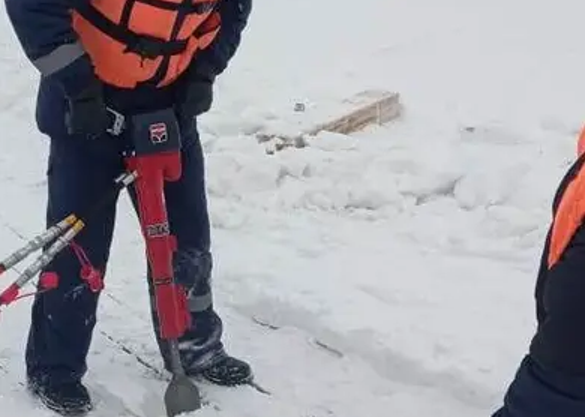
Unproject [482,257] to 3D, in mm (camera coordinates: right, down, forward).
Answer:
(858, 222, 4884)

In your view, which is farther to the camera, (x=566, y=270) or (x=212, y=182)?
(x=212, y=182)

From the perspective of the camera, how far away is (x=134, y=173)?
3716mm

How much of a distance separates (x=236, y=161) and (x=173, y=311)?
202 centimetres

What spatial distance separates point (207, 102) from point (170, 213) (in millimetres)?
455

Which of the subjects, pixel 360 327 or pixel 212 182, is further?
pixel 212 182

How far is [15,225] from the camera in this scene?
17.8 feet

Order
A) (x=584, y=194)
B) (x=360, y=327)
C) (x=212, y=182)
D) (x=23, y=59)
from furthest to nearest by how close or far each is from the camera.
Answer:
1. (x=23, y=59)
2. (x=212, y=182)
3. (x=360, y=327)
4. (x=584, y=194)

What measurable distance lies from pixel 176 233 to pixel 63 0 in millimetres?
1083

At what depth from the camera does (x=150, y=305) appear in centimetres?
431

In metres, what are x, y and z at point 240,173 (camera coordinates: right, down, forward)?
(-0.28, -0.19, 5.67)

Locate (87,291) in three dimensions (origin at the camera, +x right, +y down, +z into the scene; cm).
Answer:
(-76, 31, 386)

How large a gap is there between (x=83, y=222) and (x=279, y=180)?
2113 mm

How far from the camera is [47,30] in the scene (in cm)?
326

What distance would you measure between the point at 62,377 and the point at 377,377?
1217mm

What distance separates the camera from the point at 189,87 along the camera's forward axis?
3.76 meters

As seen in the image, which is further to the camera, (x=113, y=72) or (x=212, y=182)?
(x=212, y=182)

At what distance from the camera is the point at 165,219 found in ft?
12.4

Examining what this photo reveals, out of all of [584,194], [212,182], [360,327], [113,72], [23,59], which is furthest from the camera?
[23,59]

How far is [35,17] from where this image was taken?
3258 millimetres

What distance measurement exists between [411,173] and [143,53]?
242cm

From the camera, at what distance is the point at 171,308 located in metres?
3.82

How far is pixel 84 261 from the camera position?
376 centimetres
